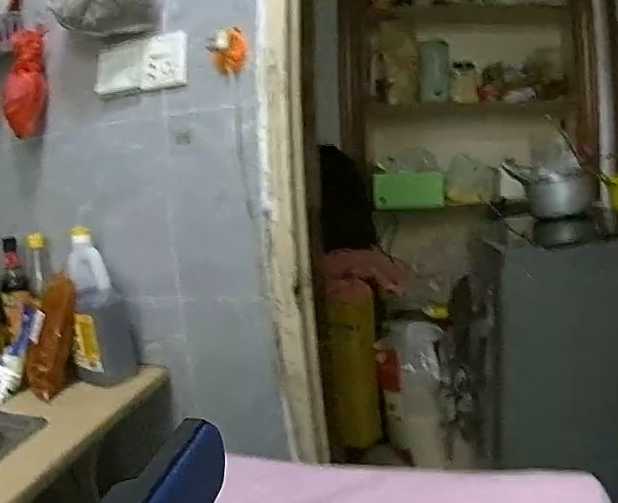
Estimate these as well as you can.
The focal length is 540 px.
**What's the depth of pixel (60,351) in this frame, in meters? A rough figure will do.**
Around 0.80 m.

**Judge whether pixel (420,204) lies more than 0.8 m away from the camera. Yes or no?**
Yes.

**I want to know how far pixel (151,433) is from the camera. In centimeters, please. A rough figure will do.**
Around 94 cm.

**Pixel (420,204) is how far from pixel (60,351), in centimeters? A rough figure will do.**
Around 137 cm.

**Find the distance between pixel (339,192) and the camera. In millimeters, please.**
Around 1884 mm.

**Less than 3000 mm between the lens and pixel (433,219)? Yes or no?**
Yes.

